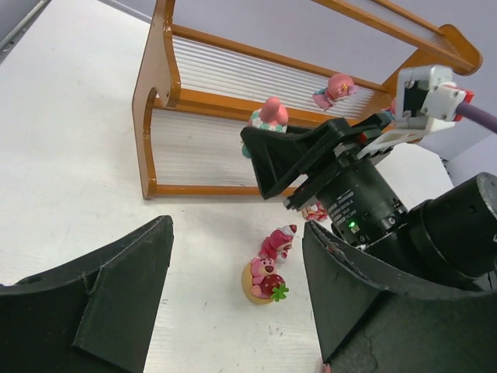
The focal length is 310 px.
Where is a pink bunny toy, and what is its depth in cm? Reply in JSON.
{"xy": [342, 87], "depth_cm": 43.2}
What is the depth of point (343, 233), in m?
0.254
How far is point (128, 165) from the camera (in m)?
0.443
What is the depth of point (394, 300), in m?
0.057
